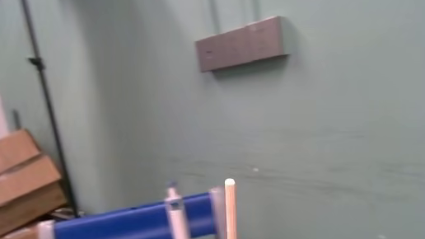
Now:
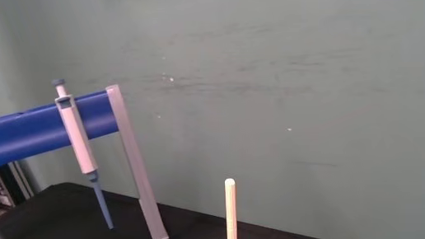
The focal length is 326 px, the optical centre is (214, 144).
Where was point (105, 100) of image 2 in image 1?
[206, 201]
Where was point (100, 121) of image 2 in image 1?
[201, 222]
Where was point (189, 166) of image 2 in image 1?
out of view
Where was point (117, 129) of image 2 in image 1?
[215, 231]
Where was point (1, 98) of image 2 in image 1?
[90, 164]
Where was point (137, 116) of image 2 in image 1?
hidden
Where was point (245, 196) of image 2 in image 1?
out of view
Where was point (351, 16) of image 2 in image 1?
out of view
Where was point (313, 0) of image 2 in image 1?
[415, 113]
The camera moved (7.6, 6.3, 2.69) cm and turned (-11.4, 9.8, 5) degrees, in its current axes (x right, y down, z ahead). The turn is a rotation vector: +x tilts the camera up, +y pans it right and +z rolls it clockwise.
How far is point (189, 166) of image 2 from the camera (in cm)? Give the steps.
Match in image 1: out of view, so can't triangulate
Depth by eye ≈ 100.0 cm
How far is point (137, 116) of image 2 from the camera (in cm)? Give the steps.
Match in image 1: hidden, so can't triangulate
Depth by eye ≈ 102.1 cm
